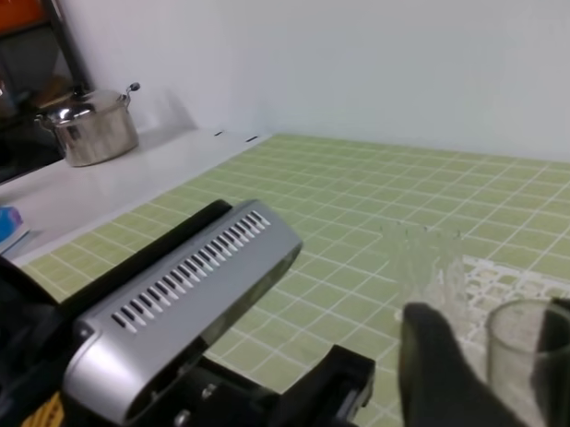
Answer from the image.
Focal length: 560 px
**Which is farther from the spot the photo was taken from, the spot at pixel (504,294) or the spot at pixel (535,140)?
[A] the spot at pixel (535,140)
[B] the spot at pixel (504,294)**
A

**From the camera, how far is the spot at pixel (387,245)?
[A] 693 millimetres
[B] 354 millimetres**
A

**If I'm looking through this camera, how far away is the spot at pixel (78,129)?
[A] 2283 millimetres
[B] 872 millimetres
[C] 1411 millimetres**
C

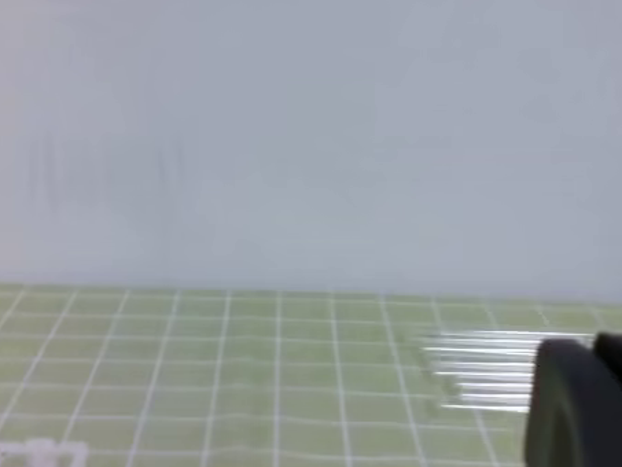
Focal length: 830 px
**From the camera, how far is the spot at pixel (484,44)?
[A] 722 millimetres
[B] 1176 millimetres
[C] 443 millimetres**
A

**If I'm looking through this camera, how far away is the spot at pixel (67,352)?
[A] 1213 millimetres
[B] 659 millimetres
[C] 195 millimetres
[D] 359 millimetres**
B

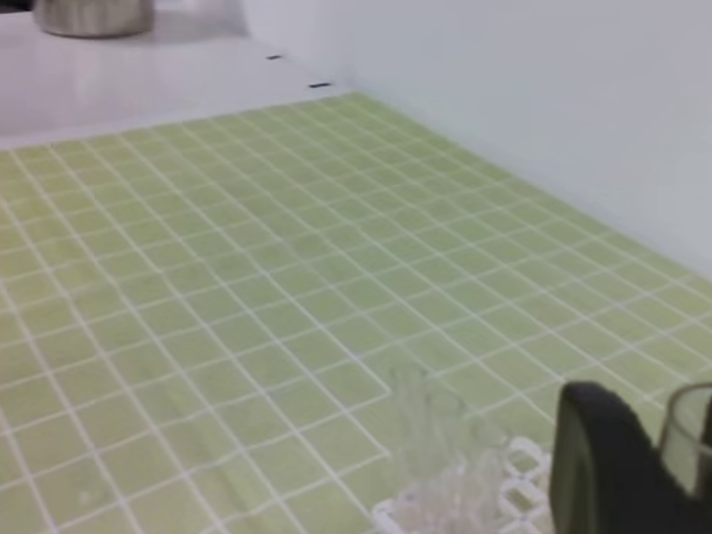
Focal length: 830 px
**From the camera, how far is the spot at pixel (215,518)?
[A] 753 millimetres
[B] 477 millimetres**
B

**If I'm looking through this camera, how far away is the spot at pixel (597,248)?
[A] 1610 millimetres
[B] 406 millimetres
[C] 808 millimetres**
C

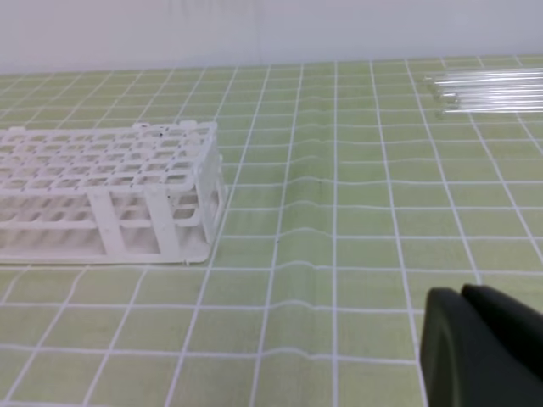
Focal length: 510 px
**From the camera, how far is the spot at pixel (45,359)?
[A] 163 millimetres
[B] 316 millimetres
[C] 613 millimetres
[D] 84 millimetres**
B

**If I'm looking through this camera, how far away is the spot at pixel (534,258)?
[A] 168 millimetres
[B] 362 millimetres
[C] 779 millimetres**
B

